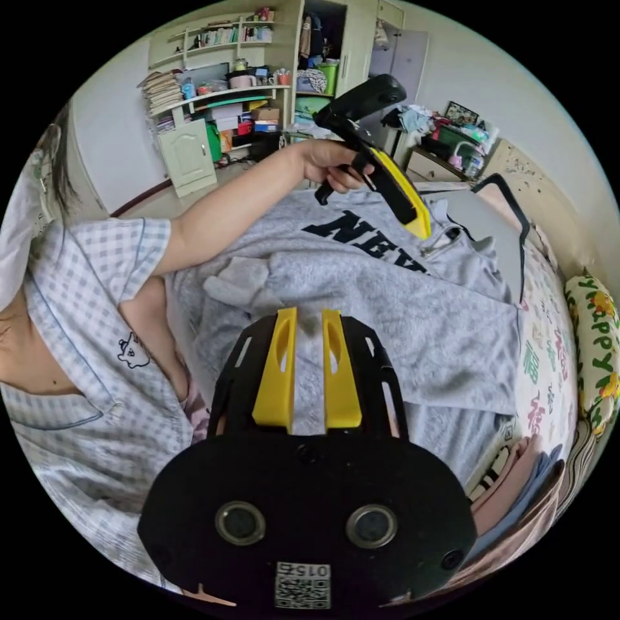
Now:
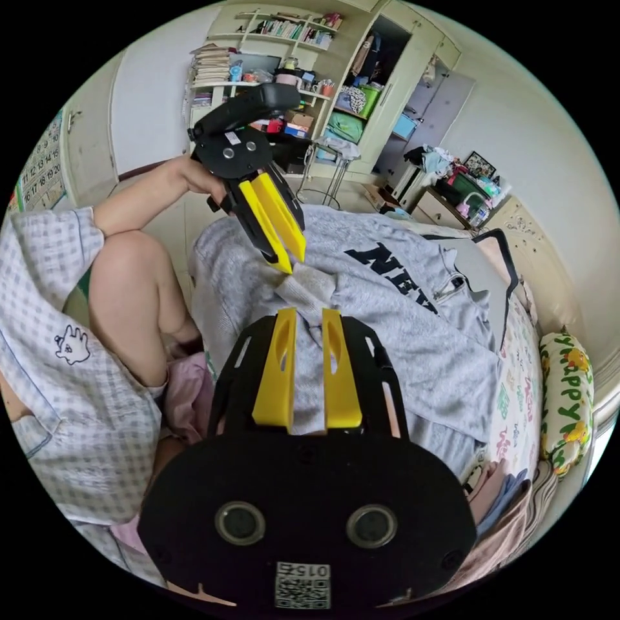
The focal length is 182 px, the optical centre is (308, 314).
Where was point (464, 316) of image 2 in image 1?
[466, 270]
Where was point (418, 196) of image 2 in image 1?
[407, 158]
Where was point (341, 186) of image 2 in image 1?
hidden
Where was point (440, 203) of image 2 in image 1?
[431, 160]
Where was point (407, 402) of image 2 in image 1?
hidden
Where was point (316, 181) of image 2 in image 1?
hidden
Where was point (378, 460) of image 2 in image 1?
on the gripper
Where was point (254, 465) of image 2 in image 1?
on the gripper
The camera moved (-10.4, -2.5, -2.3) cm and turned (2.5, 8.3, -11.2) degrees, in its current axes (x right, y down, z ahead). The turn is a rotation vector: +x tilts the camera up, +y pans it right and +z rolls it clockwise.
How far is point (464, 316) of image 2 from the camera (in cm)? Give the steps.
In image 1: (466, 270)
Lens distortion: too large to triangulate
Depth by eye ≈ 38.8 cm
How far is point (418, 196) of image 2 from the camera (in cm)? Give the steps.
In image 1: (407, 158)
Lens distortion: too large to triangulate
Depth by eye ≈ 148.6 cm
